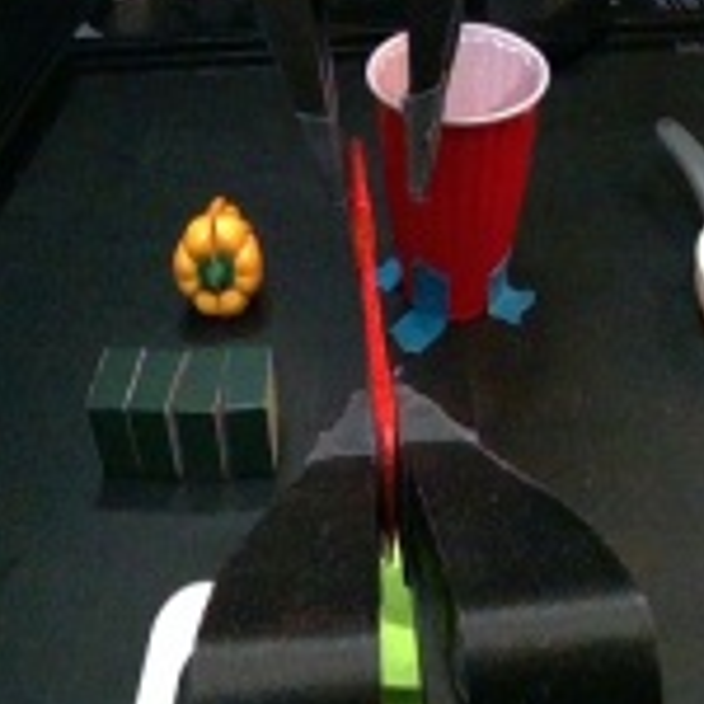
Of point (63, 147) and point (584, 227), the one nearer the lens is point (584, 227).
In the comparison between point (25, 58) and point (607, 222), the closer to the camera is point (607, 222).
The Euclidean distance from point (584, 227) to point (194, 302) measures 254 mm.
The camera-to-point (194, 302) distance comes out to 442 mm.
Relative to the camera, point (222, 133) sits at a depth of 594 mm.
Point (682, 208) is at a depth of 489 mm.
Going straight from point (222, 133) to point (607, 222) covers 304 mm.
